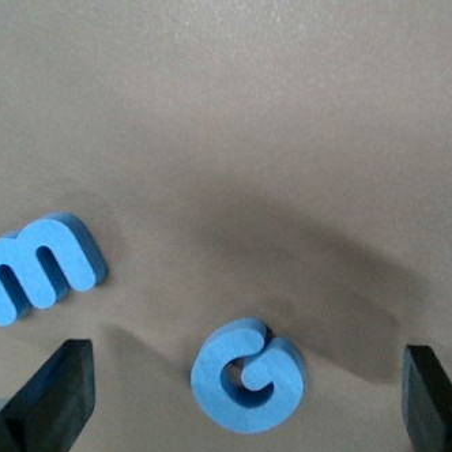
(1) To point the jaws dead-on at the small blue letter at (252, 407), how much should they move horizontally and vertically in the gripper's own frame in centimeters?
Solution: right by 0.2 centimetres, then down by 0.6 centimetres
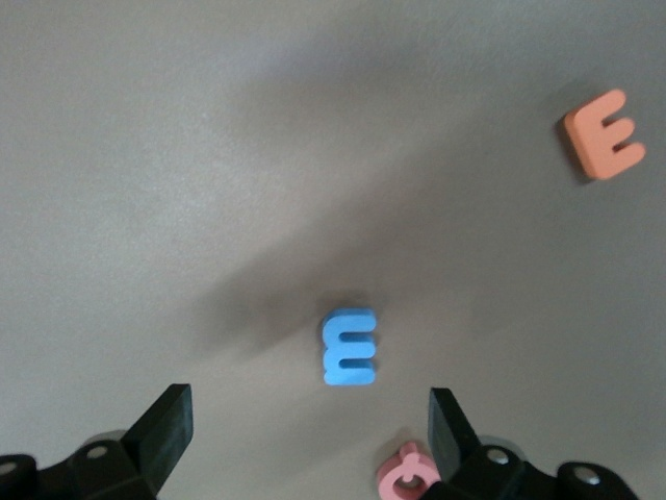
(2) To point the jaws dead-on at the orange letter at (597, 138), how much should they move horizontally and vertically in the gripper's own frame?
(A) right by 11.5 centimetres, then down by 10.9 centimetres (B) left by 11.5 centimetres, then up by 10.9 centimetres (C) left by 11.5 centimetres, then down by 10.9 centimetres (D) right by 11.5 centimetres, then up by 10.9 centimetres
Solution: D
